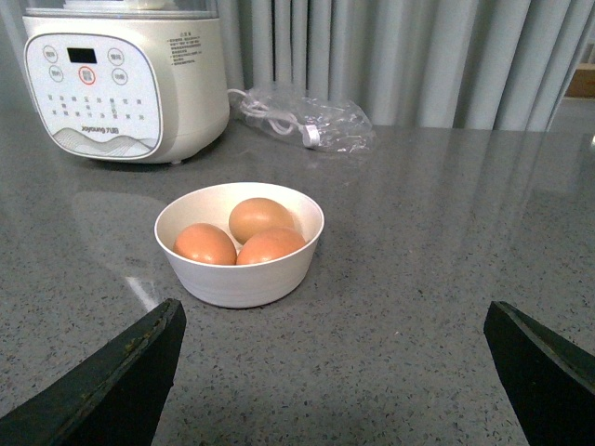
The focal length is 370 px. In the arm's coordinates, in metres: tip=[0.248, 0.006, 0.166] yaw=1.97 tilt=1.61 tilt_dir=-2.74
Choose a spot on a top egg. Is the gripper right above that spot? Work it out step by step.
Top egg: at (253, 216)
Going straight down, the gripper lands: below the picture
Offset right in the picture ~ -0.044 m
Offset up in the picture ~ 0.175 m
Picture right, in the arm's axes = (cos(yaw), sin(yaw)) = (cos(1.97), sin(1.97)) = (-0.389, 0.921)
Picture up, in the arm's axes = (-sin(yaw), cos(yaw)) = (-0.921, -0.389)
Move = offset right * picture right + offset up * picture up = -0.044 * (-0.389, 0.921) + 0.175 * (-0.921, -0.389) = (-0.144, -0.109) m
Target = tip + move = (0.248, 0.006) + (-0.144, -0.109) = (0.104, -0.103) m
Distance to move = sqrt((-0.144)**2 + (-0.109)**2) = 0.181 m
Lined up (within 0.02 m)? 0.181 >= 0.02, so no
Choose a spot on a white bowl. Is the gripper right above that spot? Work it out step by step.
White bowl: at (236, 285)
Going straight down, the gripper lands: below the picture
Offset right in the picture ~ -0.049 m
Offset up in the picture ~ 0.106 m
Picture right, in the arm's axes = (cos(yaw), sin(yaw)) = (cos(1.97), sin(1.97)) = (-0.389, 0.921)
Picture up, in the arm's axes = (-sin(yaw), cos(yaw)) = (-0.921, -0.389)
Move = offset right * picture right + offset up * picture up = -0.049 * (-0.389, 0.921) + 0.106 * (-0.921, -0.389) = (-0.079, -0.086) m
Target = tip + move = (0.248, 0.006) + (-0.079, -0.086) = (0.169, -0.080) m
Distance to move = sqrt((-0.079)**2 + (-0.086)**2) = 0.117 m
Lined up (within 0.02 m)? 0.117 >= 0.02, so no
